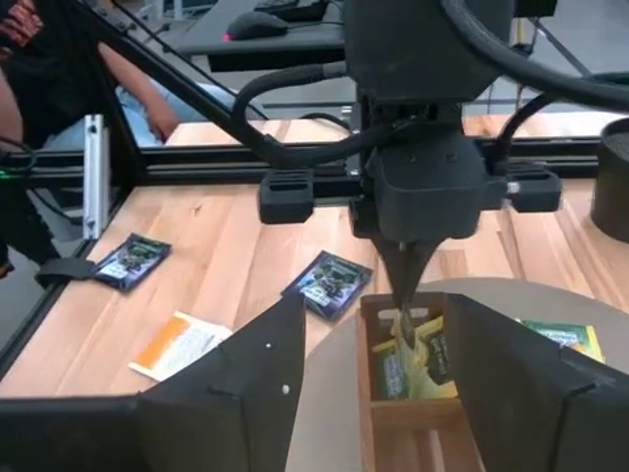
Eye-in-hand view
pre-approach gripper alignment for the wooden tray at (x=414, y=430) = right: 0.045m, down: 0.189m
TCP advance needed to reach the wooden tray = 0.148m
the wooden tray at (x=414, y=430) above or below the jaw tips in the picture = below
